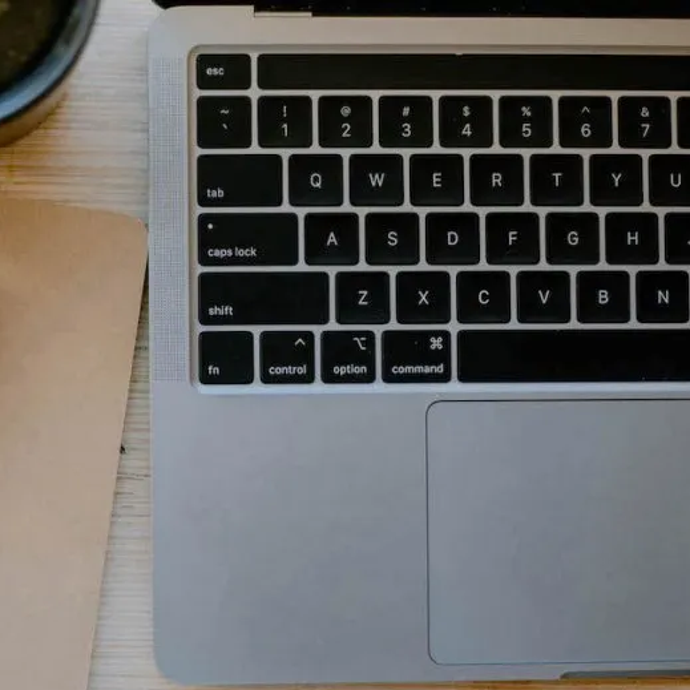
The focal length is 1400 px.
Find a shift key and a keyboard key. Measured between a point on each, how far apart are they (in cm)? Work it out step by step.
Shift key: pixel (263, 298), depth ≈ 43.6 cm
Keyboard key: pixel (602, 355), depth ≈ 44.3 cm
Offset across the image ≈ 10.9 cm
Depth offset = 44.3 − 43.6 = 0.7 cm
Straight-line distance = √(offset across the image² + depth offset²) = √(10.9² + 0.7²) = 10.9 cm
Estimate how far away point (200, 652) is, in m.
0.438
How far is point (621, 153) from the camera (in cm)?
44.3
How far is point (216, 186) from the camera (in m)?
0.436
